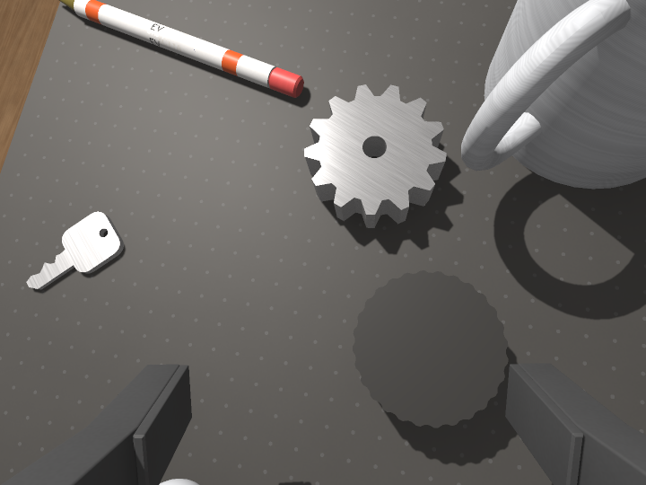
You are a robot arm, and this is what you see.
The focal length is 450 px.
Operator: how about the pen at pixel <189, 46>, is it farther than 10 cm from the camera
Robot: yep
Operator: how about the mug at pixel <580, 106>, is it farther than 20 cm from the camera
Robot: nope
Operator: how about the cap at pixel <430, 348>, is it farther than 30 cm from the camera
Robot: nope
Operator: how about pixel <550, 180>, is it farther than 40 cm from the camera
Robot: nope
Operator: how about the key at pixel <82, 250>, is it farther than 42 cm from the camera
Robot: nope
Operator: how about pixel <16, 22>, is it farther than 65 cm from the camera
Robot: yep
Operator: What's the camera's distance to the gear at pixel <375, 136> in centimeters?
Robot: 17.6 cm
